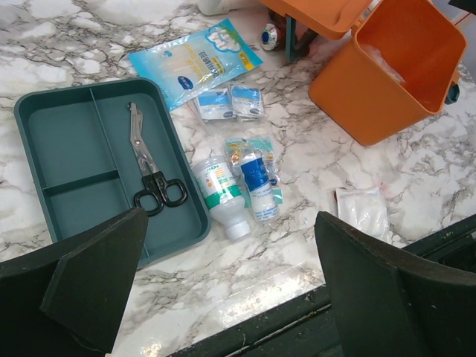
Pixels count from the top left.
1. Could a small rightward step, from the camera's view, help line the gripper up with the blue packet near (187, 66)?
no
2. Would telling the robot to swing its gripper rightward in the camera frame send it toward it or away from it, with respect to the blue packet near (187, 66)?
away from it
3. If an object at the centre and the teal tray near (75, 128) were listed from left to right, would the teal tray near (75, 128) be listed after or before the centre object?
before
